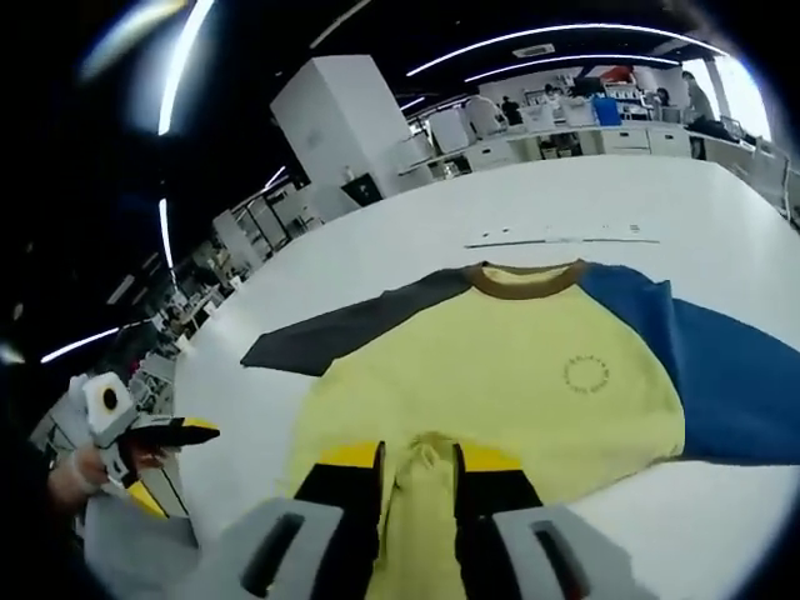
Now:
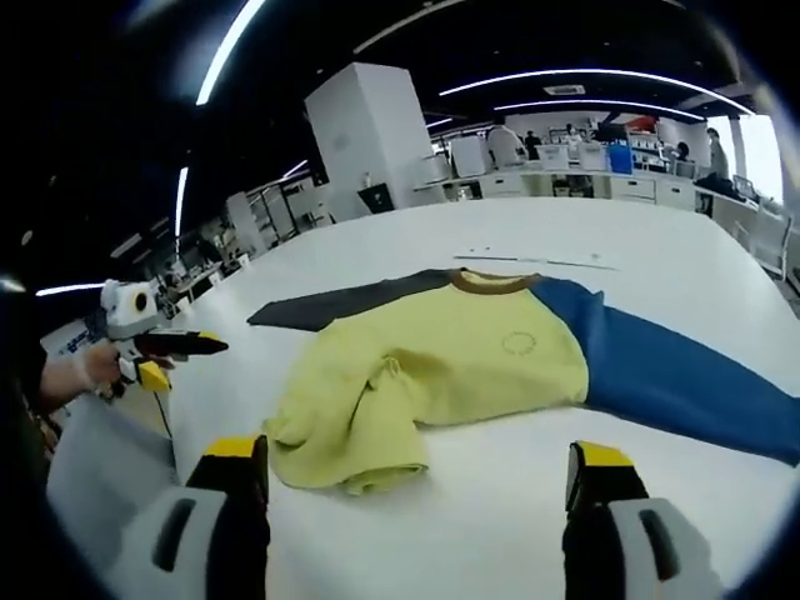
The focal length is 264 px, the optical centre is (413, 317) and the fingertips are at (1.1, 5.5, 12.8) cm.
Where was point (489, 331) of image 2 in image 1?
[542, 358]
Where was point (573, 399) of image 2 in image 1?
[668, 454]
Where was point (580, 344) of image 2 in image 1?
[664, 365]
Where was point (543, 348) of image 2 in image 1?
[618, 377]
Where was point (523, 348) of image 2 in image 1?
[593, 381]
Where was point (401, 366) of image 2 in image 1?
[438, 451]
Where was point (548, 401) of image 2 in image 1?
[639, 465]
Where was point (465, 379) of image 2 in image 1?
[527, 448]
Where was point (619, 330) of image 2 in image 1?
[695, 334]
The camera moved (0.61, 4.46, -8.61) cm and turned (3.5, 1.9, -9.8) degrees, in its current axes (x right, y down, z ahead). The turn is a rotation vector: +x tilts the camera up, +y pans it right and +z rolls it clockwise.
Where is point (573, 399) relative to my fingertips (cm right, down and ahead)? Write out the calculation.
In image 1: (668, 454)
Lens distortion: too large to triangulate
Depth ≈ 16.8 cm
Right of the camera ≈ 12.2 cm
Down from the camera ≈ 6.3 cm
From the fingertips = (right, down, depth) - fingertips = (12.2, 6.3, 16.8) - (1.1, 5.5, 12.8) = (11.1, 0.8, 4.0) cm
Between the fingers? no
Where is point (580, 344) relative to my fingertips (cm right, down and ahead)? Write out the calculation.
In image 1: (664, 365)
Lens distortion: too large to triangulate
Depth ≈ 20.5 cm
Right of the camera ≈ 15.2 cm
Down from the camera ≈ 2.4 cm
From the fingertips = (right, down, depth) - fingertips = (15.2, 2.4, 20.5) - (1.1, 5.5, 12.8) = (14.1, -3.1, 7.7) cm
Between the fingers? no
